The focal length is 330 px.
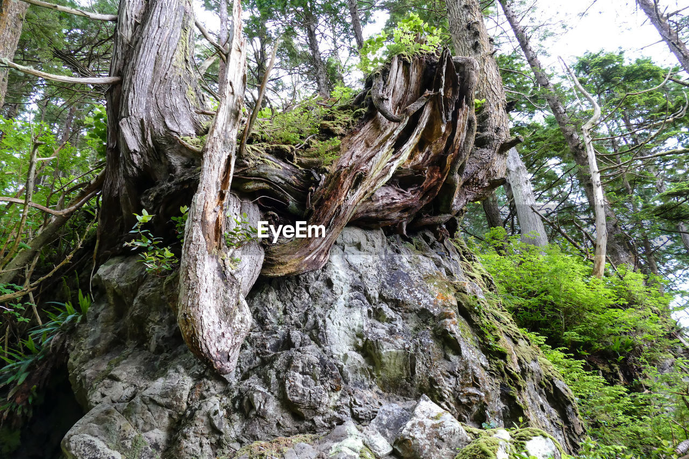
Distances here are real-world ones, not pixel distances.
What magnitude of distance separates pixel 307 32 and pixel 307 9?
0.56 m

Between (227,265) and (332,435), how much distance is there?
132cm

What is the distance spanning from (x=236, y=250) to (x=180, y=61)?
2300 mm

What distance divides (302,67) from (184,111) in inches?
305

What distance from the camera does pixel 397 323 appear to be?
9.94 feet

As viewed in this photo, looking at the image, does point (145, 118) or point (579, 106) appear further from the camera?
point (579, 106)

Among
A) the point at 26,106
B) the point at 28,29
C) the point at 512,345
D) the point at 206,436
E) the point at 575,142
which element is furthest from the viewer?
the point at 26,106

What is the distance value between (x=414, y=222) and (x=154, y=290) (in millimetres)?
2962

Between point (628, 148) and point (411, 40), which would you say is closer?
point (411, 40)

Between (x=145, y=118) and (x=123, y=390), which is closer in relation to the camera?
(x=123, y=390)

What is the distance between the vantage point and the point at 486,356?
3.07m

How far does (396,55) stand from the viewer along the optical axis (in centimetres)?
398

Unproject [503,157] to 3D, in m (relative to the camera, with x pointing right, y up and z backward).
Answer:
(2.30, 1.04, -4.83)

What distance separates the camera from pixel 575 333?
4496mm

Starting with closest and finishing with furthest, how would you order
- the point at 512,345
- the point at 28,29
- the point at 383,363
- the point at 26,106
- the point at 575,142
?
the point at 383,363
the point at 512,345
the point at 28,29
the point at 575,142
the point at 26,106

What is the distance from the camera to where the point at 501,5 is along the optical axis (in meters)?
10.5

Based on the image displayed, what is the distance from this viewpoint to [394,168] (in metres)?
3.52

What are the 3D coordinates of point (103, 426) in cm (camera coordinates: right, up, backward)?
(-155, -126, -214)

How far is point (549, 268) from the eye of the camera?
5.12m

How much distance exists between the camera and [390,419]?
94.2 inches

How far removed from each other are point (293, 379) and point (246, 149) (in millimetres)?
1894

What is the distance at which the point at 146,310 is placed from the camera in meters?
2.83

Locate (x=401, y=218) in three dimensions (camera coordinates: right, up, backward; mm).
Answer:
(681, 134, -3965)
